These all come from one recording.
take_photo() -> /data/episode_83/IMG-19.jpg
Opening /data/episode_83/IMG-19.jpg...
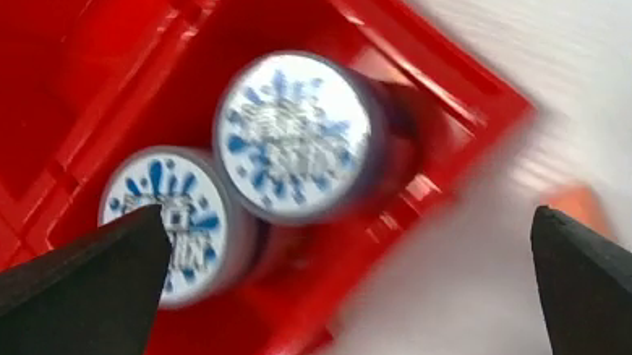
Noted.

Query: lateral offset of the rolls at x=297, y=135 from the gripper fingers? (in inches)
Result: 0.9 inches left
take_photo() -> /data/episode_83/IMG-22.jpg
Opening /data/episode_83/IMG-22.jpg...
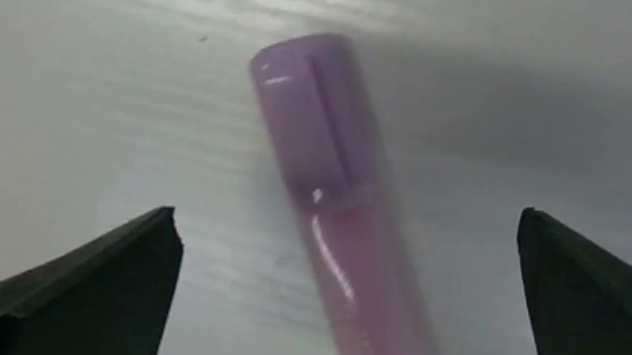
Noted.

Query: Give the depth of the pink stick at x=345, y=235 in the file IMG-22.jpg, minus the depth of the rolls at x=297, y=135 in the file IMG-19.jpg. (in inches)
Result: -2.4 inches
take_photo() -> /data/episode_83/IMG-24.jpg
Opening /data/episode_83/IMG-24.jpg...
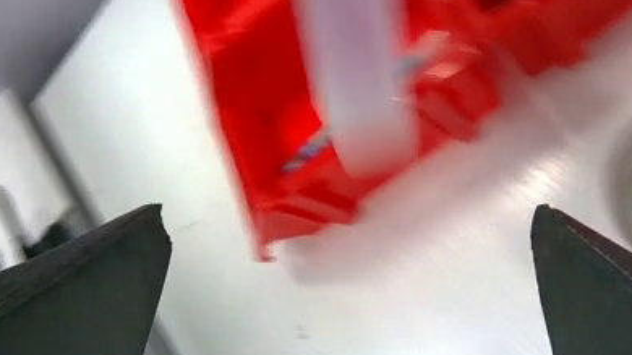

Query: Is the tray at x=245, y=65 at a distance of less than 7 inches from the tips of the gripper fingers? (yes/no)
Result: no
